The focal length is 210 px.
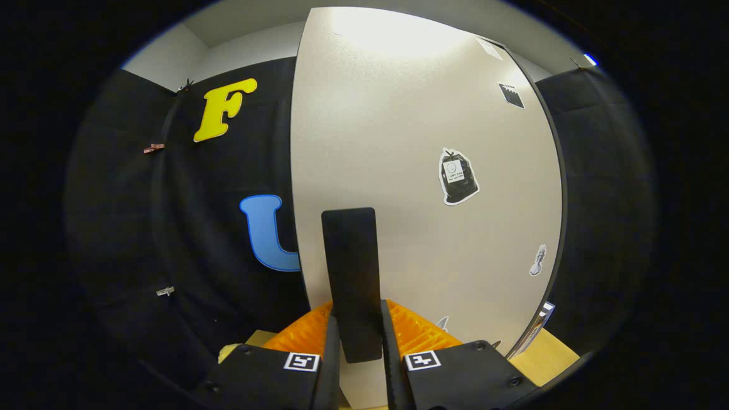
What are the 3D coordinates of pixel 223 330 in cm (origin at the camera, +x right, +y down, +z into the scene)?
(-56.7, 56.3, 51.5)

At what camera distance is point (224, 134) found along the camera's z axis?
1.890 ft

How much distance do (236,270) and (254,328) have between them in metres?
0.286

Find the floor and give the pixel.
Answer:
(546,360)

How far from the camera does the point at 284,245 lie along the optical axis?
600 millimetres

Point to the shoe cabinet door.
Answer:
(396,144)

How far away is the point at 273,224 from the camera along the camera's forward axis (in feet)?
1.971

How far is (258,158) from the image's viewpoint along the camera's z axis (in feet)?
1.976

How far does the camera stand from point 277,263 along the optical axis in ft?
1.934

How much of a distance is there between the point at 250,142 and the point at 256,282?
1.769 feet

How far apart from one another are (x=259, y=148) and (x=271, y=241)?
0.355 meters

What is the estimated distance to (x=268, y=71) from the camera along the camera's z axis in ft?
1.962

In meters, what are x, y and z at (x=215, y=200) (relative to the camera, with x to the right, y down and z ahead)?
(-0.505, -0.024, 0.567)

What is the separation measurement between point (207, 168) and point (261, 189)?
0.806ft

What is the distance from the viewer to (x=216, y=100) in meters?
0.561

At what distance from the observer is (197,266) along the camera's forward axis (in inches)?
20.52
